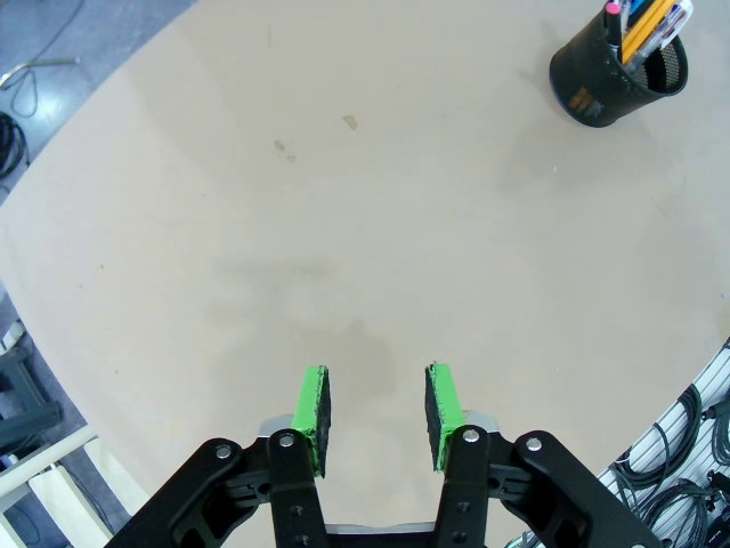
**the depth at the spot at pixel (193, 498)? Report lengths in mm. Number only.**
82

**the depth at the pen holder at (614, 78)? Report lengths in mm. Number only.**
227

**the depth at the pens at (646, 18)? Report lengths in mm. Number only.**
198

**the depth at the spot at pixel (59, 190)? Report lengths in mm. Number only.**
309

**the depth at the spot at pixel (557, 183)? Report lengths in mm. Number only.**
310

